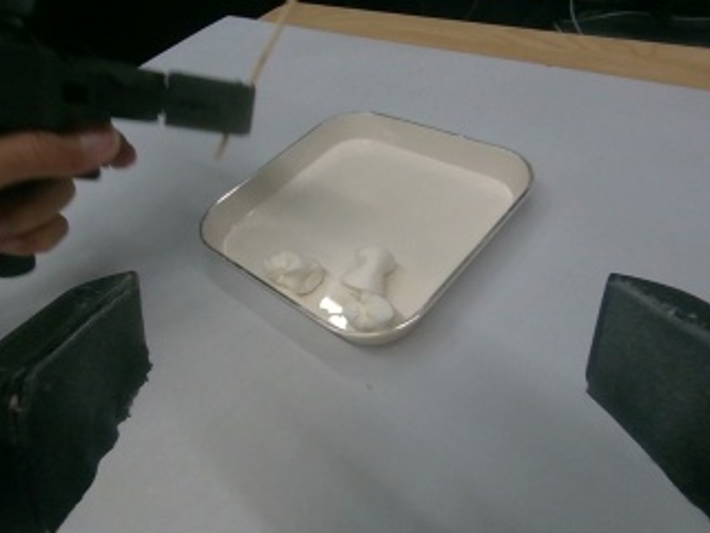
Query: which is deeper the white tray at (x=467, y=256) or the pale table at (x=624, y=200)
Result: The pale table, it's more distant.
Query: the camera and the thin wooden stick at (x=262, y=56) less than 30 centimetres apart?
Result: no
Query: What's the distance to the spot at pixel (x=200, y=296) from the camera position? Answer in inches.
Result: About 10.4 inches from the camera.
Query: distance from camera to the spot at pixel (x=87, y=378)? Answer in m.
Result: That's 0.066 metres.
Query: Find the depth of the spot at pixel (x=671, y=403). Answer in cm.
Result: About 7.6 centimetres from the camera.
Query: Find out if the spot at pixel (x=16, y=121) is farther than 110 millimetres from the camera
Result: yes
